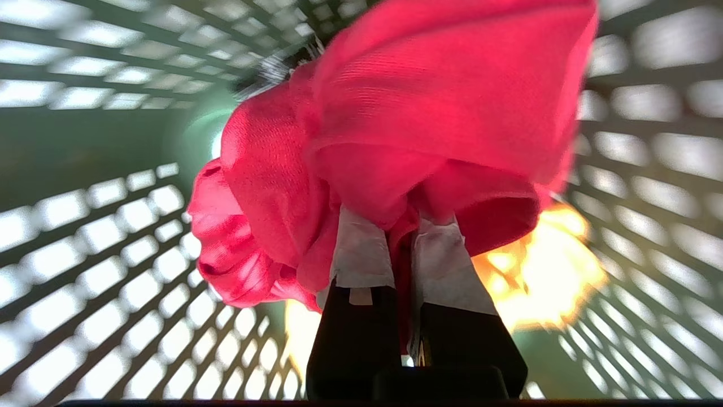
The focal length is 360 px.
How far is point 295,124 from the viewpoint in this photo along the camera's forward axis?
0.128 metres

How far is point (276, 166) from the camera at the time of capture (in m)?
0.129

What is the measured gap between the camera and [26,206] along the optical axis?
16.6 centimetres

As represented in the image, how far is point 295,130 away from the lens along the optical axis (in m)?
0.128

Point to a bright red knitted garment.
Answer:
(395, 129)

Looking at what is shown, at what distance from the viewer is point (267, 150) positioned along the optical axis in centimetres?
12.9

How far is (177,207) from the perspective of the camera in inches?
11.12

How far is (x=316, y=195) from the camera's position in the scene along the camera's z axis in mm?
128

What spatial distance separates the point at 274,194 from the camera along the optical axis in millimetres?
130
